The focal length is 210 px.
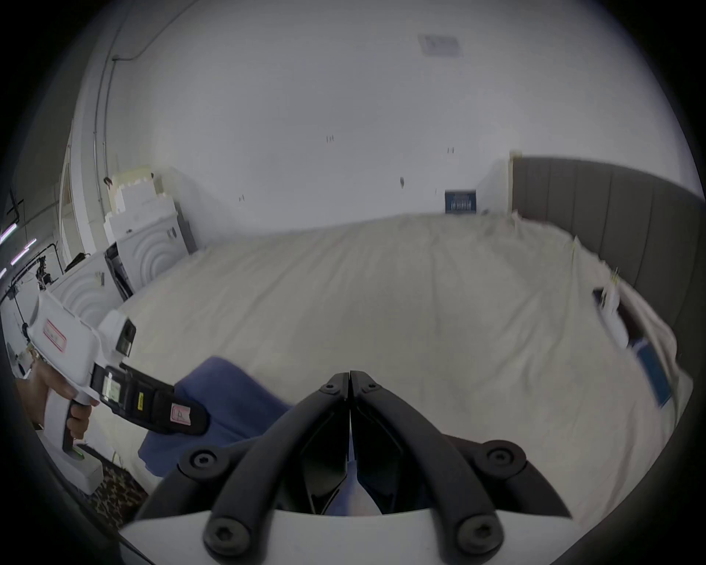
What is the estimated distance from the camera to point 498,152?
0.786 m

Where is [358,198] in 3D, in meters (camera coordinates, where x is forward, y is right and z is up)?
(1.064, 0.027, 0.452)

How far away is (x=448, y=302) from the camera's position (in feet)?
1.178

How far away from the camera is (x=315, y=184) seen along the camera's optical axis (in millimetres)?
1058

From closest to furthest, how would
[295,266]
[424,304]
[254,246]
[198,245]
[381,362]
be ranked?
1. [381,362]
2. [424,304]
3. [295,266]
4. [254,246]
5. [198,245]

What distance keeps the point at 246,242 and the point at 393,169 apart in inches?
35.04

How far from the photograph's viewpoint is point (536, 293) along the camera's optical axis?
0.308 meters

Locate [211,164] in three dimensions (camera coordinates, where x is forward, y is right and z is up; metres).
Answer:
(1.056, -0.963, 0.808)

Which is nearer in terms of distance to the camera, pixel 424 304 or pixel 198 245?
pixel 424 304

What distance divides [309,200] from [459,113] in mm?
952

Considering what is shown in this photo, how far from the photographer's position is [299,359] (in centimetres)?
30.2

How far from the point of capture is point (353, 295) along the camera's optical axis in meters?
0.431

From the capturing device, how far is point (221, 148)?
997 millimetres

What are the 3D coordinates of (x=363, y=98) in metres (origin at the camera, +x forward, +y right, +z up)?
(0.787, 0.050, 0.932)

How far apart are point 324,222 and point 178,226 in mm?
1159

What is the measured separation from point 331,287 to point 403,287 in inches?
6.27

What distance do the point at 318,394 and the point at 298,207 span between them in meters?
1.202

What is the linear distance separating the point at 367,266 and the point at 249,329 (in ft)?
1.047

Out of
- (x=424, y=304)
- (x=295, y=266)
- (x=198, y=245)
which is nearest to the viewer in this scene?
(x=424, y=304)

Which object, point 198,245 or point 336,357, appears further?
point 198,245

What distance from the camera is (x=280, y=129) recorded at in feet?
3.012

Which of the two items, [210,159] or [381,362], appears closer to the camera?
[381,362]

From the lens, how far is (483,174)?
0.869 metres
